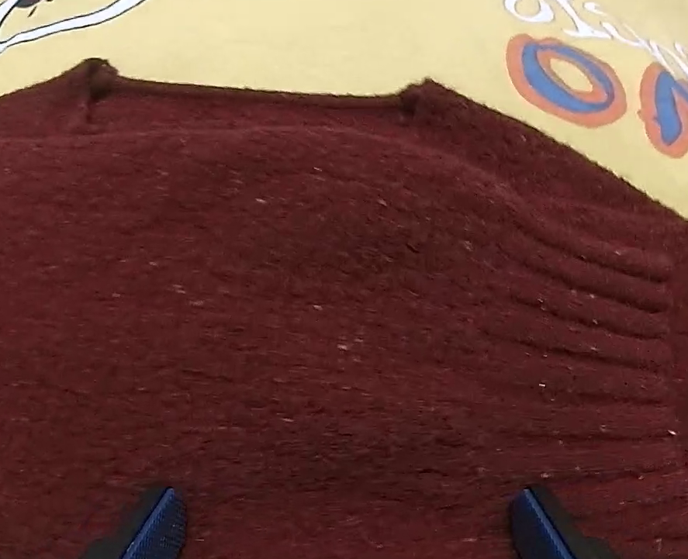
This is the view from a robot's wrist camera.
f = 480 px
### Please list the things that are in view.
Knitted fabric item, decorated surface, two gripper fingers

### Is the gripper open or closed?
The gripper is open.

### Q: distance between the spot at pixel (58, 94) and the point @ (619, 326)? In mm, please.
259 millimeters

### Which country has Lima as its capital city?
Peru

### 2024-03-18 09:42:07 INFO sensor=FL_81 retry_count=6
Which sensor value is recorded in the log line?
The recorded sensor value is FL_81.

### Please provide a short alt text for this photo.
A dark red knitted item lies on a yellow surface with painted designs, beneath a robotic gripper.

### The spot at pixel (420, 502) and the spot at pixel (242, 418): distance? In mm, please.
48 millimeters

